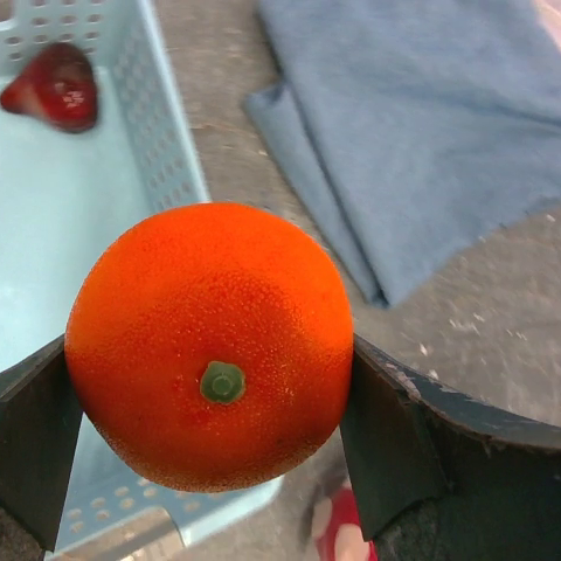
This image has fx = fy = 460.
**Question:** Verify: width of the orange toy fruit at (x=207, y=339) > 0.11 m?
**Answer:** No

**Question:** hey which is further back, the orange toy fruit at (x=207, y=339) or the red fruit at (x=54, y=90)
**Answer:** The red fruit is the more distant one.

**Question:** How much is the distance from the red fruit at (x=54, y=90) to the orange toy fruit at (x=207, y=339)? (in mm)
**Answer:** Straight line: 213 mm.

